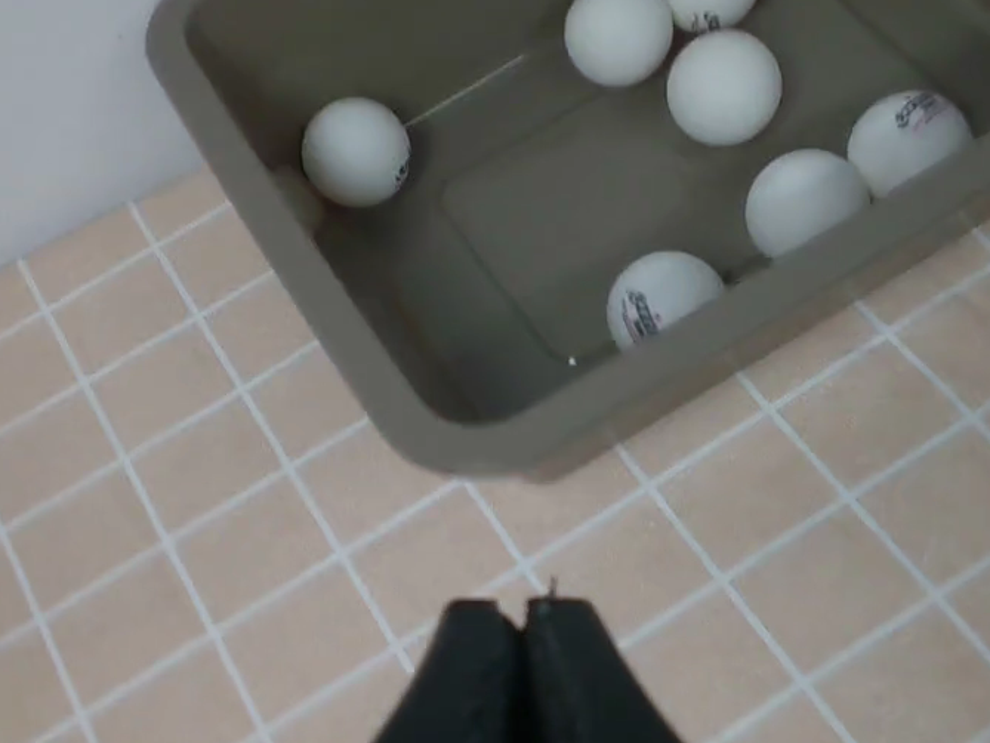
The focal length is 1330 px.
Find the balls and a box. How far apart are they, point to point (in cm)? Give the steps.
Balls: pixel (722, 88), depth ~ 46.4 cm
Box: pixel (456, 432), depth ~ 34.3 cm
Offset across the image ~ 14.5 cm
Depth offset = 46.4 - 34.3 = 12.1 cm
Distance = sqrt(offset across the image**2 + depth offset**2) = sqrt(14.5**2 + 12.1**2) = 18.9 cm
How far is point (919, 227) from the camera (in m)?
0.349
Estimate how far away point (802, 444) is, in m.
0.421
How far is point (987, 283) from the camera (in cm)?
43.8
